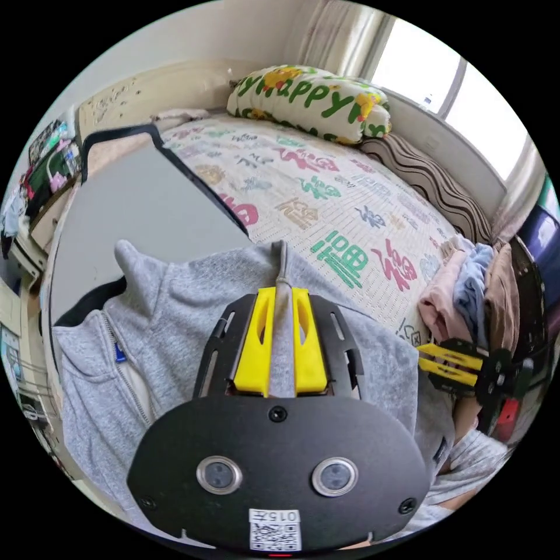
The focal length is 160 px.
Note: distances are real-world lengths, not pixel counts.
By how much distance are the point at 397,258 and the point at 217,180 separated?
1.468 feet

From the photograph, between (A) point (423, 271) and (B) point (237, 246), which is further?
(A) point (423, 271)

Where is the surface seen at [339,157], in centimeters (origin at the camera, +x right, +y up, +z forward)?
(24.6, 54.0, 54.3)

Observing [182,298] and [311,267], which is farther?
[311,267]

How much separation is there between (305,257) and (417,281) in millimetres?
269

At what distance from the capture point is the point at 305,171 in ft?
1.315

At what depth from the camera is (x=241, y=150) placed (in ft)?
1.405

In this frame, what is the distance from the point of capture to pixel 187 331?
16.1 cm

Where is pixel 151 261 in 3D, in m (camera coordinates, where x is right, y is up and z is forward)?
(-0.166, 0.031, 0.169)

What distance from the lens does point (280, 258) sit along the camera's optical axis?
0.218 m

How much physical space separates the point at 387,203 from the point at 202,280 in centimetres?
55.2

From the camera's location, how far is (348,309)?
8.45 inches

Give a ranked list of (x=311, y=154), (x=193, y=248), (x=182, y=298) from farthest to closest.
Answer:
(x=311, y=154), (x=193, y=248), (x=182, y=298)

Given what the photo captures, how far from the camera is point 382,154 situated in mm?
664

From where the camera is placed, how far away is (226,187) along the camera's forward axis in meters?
0.313

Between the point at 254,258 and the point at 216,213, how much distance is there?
13.2cm

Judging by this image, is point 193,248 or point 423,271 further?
point 423,271

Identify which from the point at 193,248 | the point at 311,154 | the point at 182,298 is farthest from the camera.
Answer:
the point at 311,154

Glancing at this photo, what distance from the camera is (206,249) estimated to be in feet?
0.744

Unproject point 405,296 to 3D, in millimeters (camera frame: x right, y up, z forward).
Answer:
(238, -21, 263)

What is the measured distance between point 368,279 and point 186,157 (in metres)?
0.629

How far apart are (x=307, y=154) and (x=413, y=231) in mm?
453

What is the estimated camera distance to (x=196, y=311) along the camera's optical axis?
171 mm
